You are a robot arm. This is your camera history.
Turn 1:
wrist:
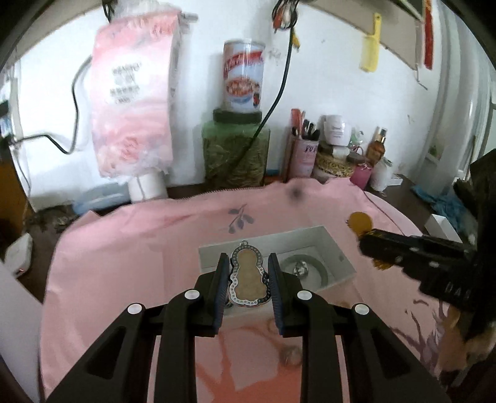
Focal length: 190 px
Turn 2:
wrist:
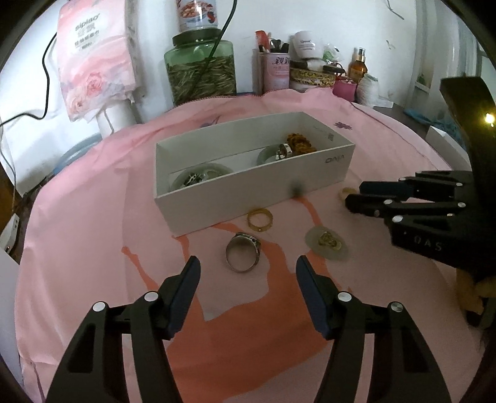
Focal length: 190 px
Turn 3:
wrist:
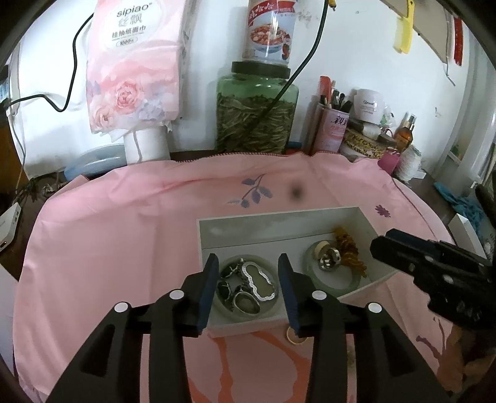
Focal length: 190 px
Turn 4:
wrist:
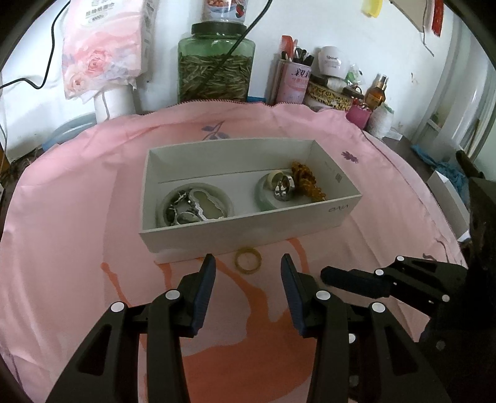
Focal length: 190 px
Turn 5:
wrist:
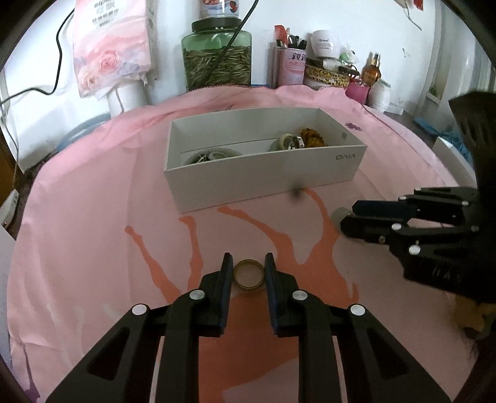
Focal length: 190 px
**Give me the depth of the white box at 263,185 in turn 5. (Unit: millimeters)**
155

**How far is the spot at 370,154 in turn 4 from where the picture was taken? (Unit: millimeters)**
313

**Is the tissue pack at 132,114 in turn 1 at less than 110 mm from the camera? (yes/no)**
No

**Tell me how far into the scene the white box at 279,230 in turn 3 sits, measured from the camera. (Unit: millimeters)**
197

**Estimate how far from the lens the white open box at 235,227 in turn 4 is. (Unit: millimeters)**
128

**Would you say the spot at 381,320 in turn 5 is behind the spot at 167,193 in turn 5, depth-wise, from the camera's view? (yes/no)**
No

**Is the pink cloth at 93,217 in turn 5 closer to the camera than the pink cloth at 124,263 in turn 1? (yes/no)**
Yes

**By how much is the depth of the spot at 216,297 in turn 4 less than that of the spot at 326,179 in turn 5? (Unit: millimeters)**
46

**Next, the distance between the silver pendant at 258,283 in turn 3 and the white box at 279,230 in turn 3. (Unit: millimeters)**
61

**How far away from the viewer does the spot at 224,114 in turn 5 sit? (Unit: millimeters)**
188

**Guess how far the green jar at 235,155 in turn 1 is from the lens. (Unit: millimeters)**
307

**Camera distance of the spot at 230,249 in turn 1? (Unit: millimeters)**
241

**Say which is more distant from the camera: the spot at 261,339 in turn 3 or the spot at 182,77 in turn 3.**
spot at 182,77 in turn 3

